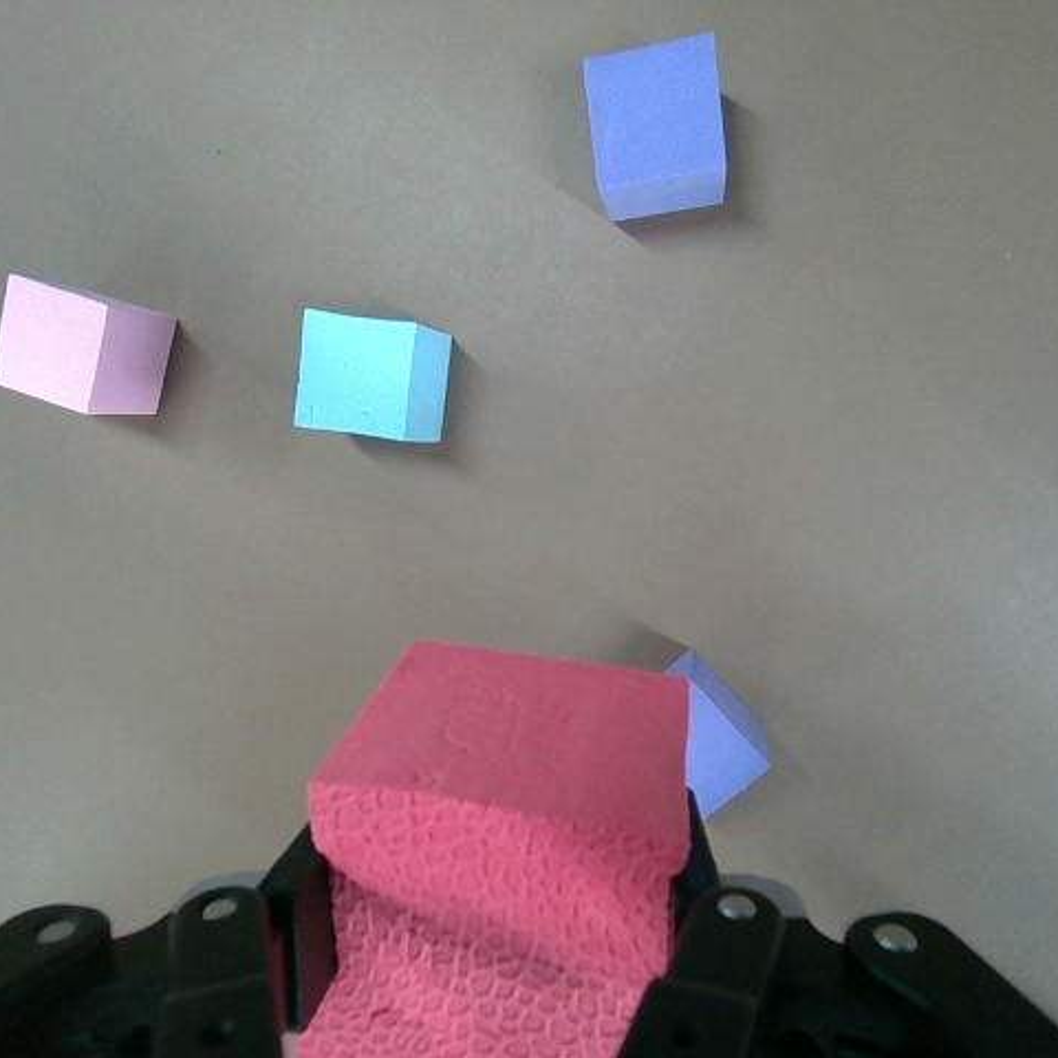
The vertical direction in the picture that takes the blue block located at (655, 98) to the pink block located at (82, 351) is down.
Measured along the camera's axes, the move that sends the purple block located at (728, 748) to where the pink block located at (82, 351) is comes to 335 millimeters left, 202 millimeters up and 28 millimeters forward.
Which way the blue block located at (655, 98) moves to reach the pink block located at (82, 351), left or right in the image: left.
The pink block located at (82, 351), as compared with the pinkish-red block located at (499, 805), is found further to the left in the image.
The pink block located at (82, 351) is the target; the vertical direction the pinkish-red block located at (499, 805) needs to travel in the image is up.
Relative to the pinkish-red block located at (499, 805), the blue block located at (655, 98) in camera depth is farther.
